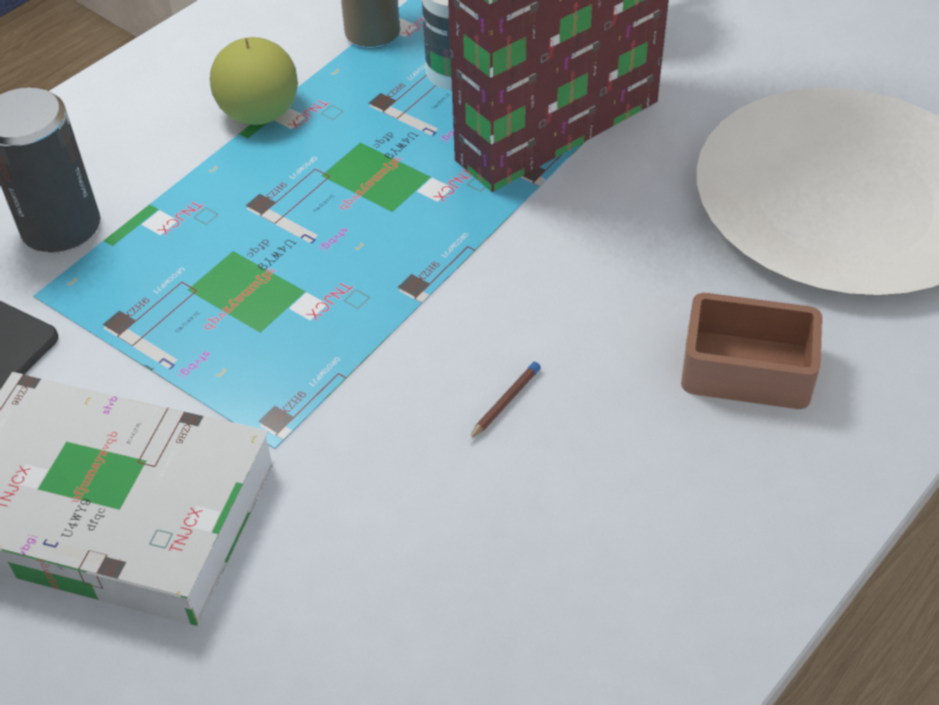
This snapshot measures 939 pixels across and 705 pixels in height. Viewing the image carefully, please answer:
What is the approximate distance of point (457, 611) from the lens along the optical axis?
848 millimetres

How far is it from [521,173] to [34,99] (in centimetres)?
39.3

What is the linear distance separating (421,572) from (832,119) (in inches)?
22.00

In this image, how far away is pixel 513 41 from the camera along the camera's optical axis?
1.00 metres

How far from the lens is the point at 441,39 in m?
1.15

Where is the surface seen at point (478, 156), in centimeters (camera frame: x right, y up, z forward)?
(0.8, 16.2, 108.6)

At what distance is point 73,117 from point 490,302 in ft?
1.43

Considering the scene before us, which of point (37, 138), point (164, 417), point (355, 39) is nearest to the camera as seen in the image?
point (164, 417)

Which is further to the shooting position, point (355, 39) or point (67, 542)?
point (355, 39)

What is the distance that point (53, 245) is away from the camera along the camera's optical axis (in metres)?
1.05

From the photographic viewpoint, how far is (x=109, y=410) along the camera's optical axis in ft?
3.00

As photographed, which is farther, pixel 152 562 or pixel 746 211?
pixel 746 211

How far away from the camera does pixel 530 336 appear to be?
99.8 cm

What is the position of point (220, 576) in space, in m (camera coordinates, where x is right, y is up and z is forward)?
(-0.164, -0.148, 0.868)

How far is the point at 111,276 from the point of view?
1047 mm

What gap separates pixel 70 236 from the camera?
1.05 meters

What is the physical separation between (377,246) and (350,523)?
0.864ft

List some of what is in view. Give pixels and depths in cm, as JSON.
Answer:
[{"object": "plate", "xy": [829, 188], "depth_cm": 109.1}, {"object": "tray", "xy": [753, 341], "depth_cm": 98.6}]
